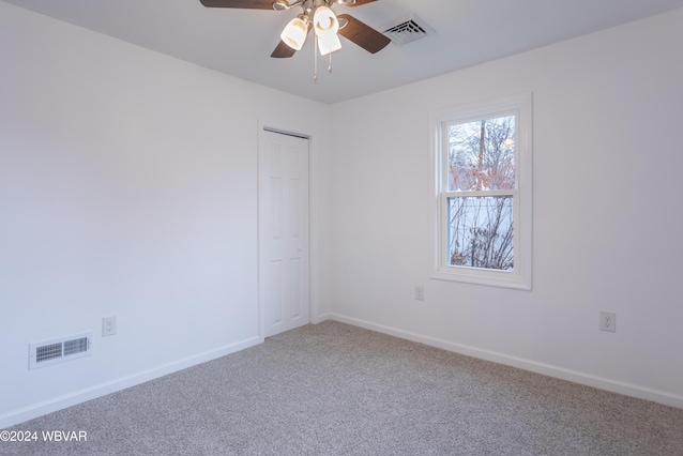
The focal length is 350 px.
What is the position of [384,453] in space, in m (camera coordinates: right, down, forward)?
(0.22, 1.17, 1.84)

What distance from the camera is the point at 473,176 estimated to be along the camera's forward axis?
3.16 meters

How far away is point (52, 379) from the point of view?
2246 millimetres

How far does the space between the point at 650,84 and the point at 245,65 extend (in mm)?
2930

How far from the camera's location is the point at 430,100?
3307 millimetres

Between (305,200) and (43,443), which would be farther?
(305,200)

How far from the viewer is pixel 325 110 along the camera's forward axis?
412 cm

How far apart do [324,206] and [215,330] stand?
1.79 metres

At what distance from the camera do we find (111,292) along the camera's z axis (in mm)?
2501

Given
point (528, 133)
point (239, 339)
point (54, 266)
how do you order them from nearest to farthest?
1. point (54, 266)
2. point (528, 133)
3. point (239, 339)

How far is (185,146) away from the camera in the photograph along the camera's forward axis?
289 cm

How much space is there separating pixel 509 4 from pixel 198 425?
3117 millimetres

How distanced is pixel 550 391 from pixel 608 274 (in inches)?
35.8

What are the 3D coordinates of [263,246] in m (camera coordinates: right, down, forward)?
(-0.78, 0.19, 3.53)

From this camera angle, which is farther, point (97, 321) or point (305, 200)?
point (305, 200)

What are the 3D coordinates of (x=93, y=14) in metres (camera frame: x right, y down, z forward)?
(-1.55, -1.34, 2.21)

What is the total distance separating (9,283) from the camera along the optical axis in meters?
2.10

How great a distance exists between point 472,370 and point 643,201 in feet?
5.53

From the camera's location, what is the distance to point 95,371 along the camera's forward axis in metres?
2.42

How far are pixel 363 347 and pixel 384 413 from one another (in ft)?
3.61

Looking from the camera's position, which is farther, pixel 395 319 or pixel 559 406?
pixel 395 319

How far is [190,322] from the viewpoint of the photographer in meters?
2.93

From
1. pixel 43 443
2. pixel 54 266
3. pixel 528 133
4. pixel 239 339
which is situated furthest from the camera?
pixel 239 339
